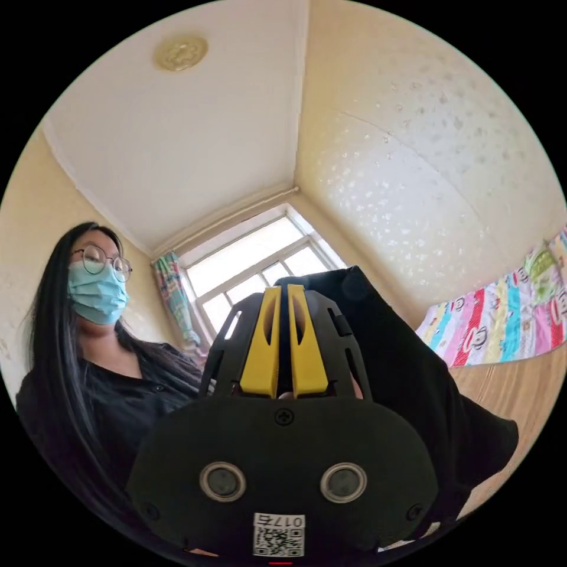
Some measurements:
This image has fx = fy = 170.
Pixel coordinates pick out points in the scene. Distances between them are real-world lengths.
A straight line from the point at (258, 274) to the point at (209, 299) would be 0.60 meters long.
Looking at the point at (198, 357) and the point at (341, 194), the one further back is the point at (341, 194).
The point at (171, 266) lies at roughly 1.47 meters from the camera.
The point at (209, 299) is at a depth of 1.70 meters.
The segment joining the point at (341, 194) and the point at (171, 266) has a length of 1.88 meters.
The distance separating the point at (244, 204) and the point at (198, 357) is roughly 1.75 meters.
The photo places the point at (258, 274) at a depth of 1.82 meters.
